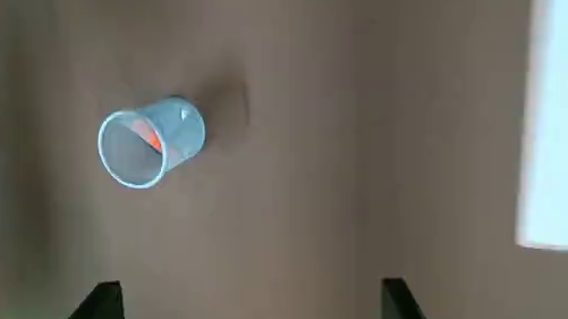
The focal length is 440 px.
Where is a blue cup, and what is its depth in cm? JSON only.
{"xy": [144, 142], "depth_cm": 54.6}
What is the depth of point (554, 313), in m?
0.479
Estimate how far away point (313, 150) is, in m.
0.522
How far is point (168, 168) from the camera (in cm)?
49.5
